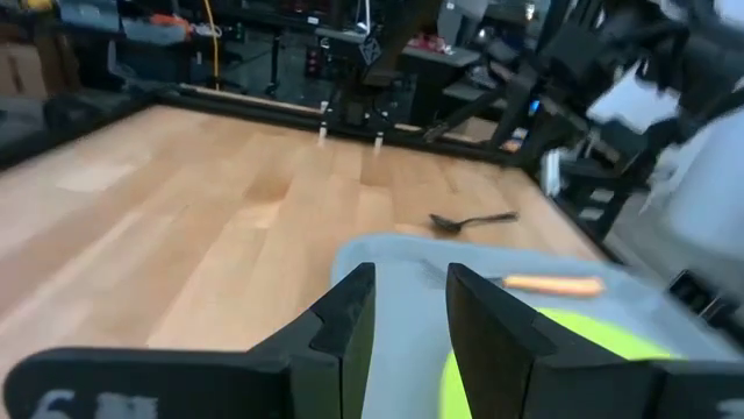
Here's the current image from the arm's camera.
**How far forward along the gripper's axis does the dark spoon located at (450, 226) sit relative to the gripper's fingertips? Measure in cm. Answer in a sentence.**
The fingertips would draw level with the dark spoon located at (450, 226) after a forward move of 35.5 centimetres.

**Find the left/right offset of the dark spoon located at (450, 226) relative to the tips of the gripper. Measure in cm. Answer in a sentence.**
To be in line with the dark spoon located at (450, 226), the fingertips should slide 8.5 centimetres right.

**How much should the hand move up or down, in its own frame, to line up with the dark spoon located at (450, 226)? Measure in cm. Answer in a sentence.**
For the arm to point straight at the dark spoon located at (450, 226), its up/down shift in the gripper's frame is 12.6 centimetres down.

